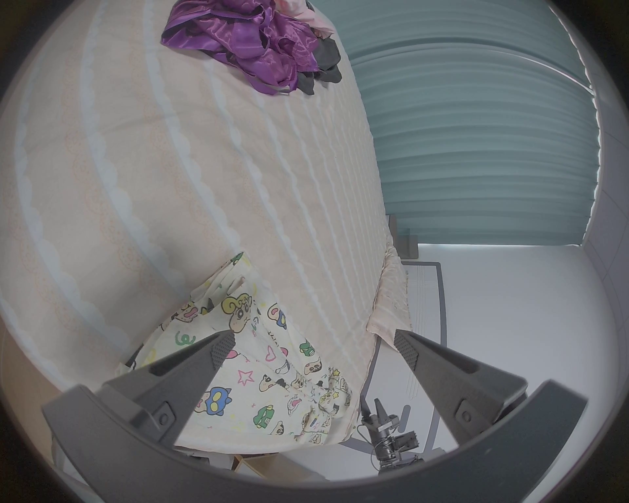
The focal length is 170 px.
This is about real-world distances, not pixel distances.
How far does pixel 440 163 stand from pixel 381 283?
109.1 centimetres

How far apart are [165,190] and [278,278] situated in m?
0.184

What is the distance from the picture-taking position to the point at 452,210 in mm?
1260

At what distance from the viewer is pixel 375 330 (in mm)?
797

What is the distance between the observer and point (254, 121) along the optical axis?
7.91 inches

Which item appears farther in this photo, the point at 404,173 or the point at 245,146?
the point at 404,173

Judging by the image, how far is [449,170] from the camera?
3.487ft

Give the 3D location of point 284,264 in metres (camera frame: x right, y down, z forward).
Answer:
(-0.046, 0.020, 0.267)

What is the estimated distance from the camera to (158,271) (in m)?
0.117

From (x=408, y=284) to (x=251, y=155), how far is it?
1437 millimetres

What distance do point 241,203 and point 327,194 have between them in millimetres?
239

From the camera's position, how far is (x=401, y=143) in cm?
111.3

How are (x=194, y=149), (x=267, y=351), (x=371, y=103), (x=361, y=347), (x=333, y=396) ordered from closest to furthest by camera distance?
1. (x=194, y=149)
2. (x=267, y=351)
3. (x=333, y=396)
4. (x=361, y=347)
5. (x=371, y=103)

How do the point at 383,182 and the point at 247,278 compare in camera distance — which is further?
the point at 383,182

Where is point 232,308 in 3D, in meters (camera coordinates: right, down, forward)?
(-0.079, 0.055, 0.151)

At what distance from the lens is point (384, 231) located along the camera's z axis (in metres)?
1.110

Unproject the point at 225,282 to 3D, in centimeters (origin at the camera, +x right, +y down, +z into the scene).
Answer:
(-9.3, 3.2, 16.6)

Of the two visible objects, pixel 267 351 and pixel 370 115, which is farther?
pixel 370 115

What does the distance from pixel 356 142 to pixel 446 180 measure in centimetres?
106.0

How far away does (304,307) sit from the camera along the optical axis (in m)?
0.313

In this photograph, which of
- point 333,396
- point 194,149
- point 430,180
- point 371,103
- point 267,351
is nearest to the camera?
point 194,149

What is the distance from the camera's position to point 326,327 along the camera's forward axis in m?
0.391

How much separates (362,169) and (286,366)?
74.8 cm
